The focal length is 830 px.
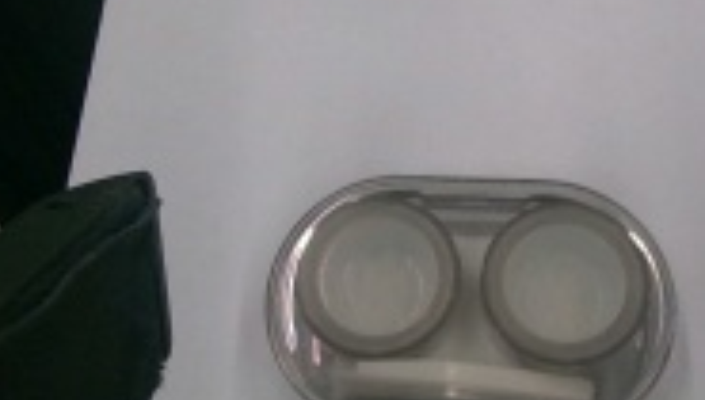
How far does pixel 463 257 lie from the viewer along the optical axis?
13.5 cm

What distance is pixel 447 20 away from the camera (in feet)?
0.546

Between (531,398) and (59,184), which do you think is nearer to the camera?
(531,398)

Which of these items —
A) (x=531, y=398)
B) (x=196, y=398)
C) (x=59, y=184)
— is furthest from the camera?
(x=59, y=184)

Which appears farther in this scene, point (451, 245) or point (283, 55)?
point (283, 55)

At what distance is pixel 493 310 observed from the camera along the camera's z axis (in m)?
0.129

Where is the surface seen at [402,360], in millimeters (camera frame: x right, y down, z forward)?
(8, 25, 131)

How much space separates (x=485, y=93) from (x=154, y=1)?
72 millimetres

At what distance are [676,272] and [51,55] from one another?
8.61 inches

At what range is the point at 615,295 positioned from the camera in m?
0.127

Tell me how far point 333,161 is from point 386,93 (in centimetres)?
1.7

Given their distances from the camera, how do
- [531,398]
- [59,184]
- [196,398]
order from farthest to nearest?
1. [59,184]
2. [196,398]
3. [531,398]

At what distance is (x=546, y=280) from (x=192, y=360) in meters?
0.064

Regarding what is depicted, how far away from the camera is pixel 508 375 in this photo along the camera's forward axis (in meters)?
0.126

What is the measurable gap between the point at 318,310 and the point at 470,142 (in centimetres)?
4.6

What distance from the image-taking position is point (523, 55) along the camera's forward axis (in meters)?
0.162

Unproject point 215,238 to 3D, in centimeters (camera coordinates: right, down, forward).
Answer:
(-2.5, 0.7, 15.9)

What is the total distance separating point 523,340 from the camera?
0.127 metres

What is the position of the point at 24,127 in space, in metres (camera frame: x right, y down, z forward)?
(-0.098, -0.023, 0.266)

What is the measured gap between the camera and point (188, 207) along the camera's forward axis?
0.531ft

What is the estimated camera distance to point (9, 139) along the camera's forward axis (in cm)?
26.2

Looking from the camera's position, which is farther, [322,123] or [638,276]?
[322,123]

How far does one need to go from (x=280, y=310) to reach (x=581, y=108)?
69mm
